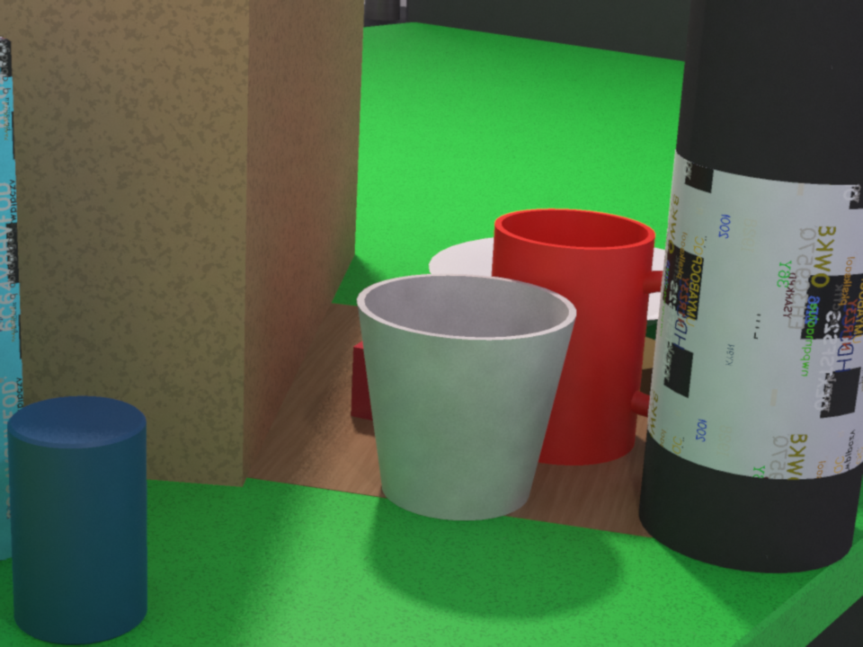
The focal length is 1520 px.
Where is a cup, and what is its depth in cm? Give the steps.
Position in the image: (461, 389)
Edge pixels: (370, 397), (554, 397)
Size in pixels = 554 - 370 = 184 px
Physical size: about 7.5 cm
Distance from the camera = focal length * physical size / size in pixels = 1520 * 7.5 / 184 = 62.0 cm
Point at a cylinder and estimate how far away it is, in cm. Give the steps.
Position in the image: (78, 518)
Edge pixels: (11, 521), (146, 520)
Size in pixels = sqrt((146 - 11)^2 + (521 - 520)^2) = 135 px
Physical size: about 4.5 cm
Distance from the camera = focal length * physical size / size in pixels = 1520 * 4.5 / 135 = 50.7 cm
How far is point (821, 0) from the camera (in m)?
0.526
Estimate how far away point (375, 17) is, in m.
2.548
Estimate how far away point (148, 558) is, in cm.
57.9
